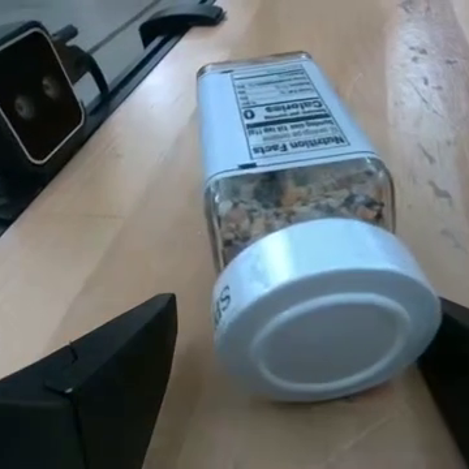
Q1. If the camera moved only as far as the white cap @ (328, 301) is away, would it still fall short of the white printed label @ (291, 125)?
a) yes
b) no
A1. a) yes

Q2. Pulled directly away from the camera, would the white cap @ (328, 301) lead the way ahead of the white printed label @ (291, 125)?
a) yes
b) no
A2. b) no

